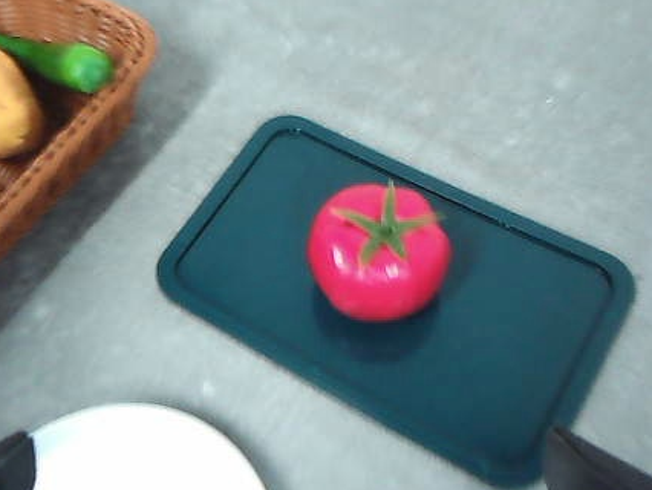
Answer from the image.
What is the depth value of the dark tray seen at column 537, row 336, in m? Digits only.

0.41

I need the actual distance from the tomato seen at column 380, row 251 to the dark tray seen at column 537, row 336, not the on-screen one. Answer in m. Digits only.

0.12

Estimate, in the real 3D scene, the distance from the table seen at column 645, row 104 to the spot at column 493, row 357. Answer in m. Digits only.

0.22

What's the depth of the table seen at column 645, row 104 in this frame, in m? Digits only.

0.49

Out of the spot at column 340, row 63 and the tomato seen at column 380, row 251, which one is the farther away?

spot at column 340, row 63

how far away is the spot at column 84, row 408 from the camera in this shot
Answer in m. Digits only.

0.41

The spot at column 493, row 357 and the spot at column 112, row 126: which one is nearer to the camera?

spot at column 493, row 357

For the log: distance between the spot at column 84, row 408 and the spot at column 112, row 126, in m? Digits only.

0.19

